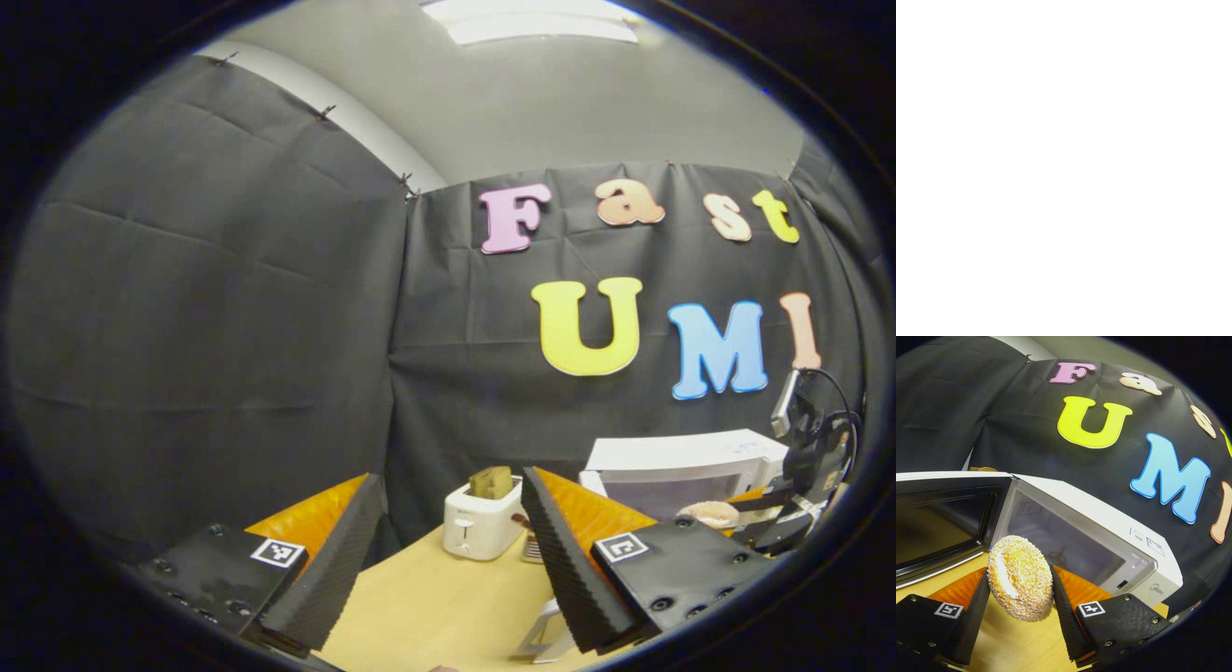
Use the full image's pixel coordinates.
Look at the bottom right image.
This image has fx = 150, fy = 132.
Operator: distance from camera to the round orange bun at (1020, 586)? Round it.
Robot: It's about 10 cm away.
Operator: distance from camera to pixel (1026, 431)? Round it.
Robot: It's about 71 cm away.
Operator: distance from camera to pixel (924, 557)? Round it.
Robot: It's about 16 cm away.
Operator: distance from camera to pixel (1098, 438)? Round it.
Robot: It's about 59 cm away.
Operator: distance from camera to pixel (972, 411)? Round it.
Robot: It's about 73 cm away.
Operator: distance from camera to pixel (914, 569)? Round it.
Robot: It's about 13 cm away.
